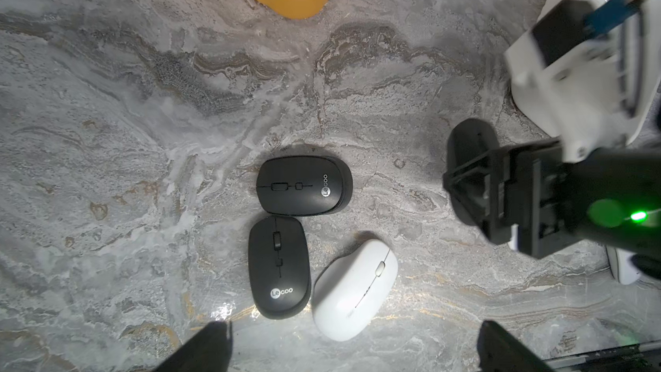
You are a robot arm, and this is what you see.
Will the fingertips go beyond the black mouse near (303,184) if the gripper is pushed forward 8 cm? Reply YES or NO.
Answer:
NO
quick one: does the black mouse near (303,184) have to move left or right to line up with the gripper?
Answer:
right
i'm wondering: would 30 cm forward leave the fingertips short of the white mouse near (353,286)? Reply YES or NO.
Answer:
NO
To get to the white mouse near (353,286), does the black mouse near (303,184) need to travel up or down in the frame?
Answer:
down
